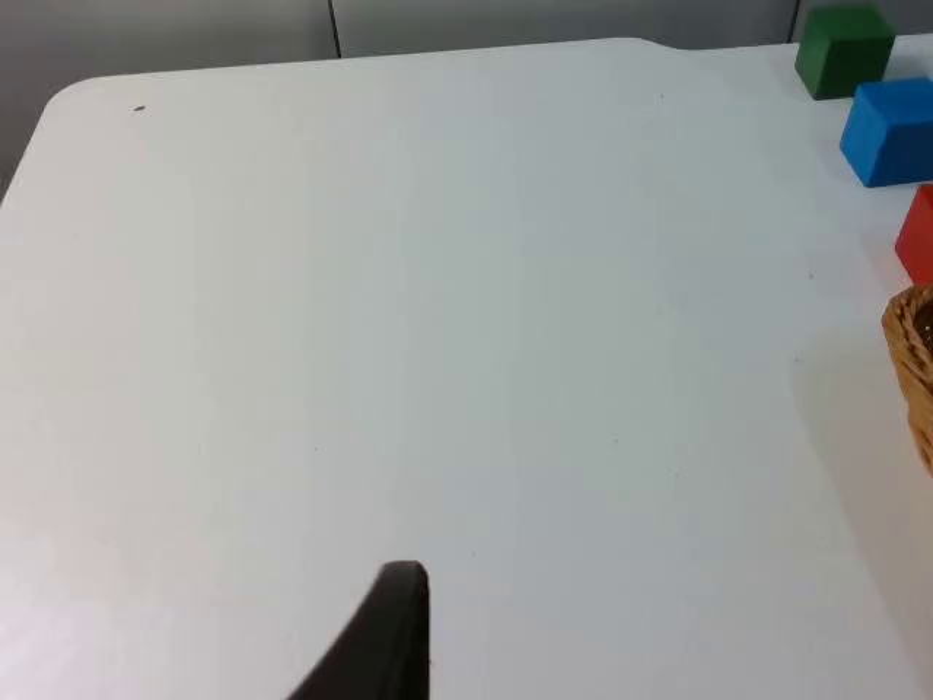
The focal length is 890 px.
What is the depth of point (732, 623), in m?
0.412
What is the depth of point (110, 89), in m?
0.748
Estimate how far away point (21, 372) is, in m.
0.540
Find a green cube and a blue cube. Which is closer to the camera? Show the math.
Green cube: pixel (844, 48), depth ≈ 65.5 cm
Blue cube: pixel (889, 131), depth ≈ 58.1 cm
Comparison: 58.1 < 65.5
Answer: blue cube
